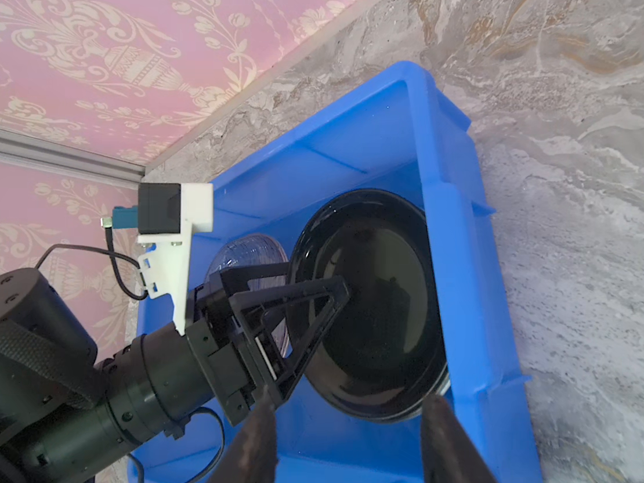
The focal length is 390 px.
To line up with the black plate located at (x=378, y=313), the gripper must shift right.
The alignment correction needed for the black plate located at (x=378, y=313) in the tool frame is 2 centimeters right and 11 centimeters down.
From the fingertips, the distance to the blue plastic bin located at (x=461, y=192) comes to 13 centimeters.
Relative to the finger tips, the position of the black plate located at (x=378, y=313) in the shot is higher.
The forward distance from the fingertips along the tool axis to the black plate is 16 centimeters.
